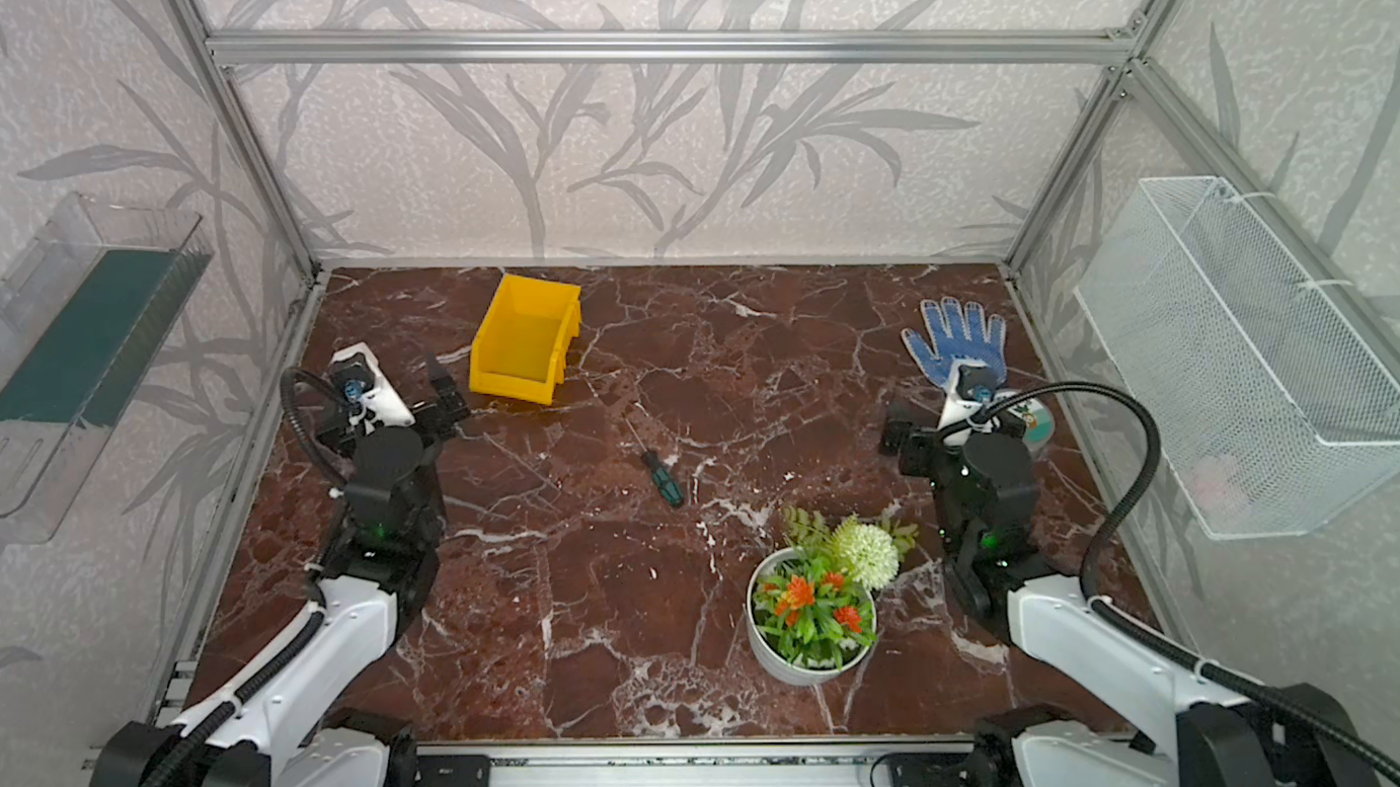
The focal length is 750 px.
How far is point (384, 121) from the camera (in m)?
1.067
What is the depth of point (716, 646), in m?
0.853
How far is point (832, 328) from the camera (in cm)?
115.8
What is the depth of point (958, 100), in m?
1.061
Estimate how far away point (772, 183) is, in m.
1.166
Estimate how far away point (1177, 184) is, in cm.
82.0
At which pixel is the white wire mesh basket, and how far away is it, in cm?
(1259, 429), 78.4 cm
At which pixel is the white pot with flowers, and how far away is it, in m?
(810, 604), 0.689 m
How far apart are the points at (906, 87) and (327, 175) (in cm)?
86.0
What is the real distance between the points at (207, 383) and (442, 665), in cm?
50.0
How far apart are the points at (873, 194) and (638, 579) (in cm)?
69.7
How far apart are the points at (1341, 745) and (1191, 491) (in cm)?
38.8
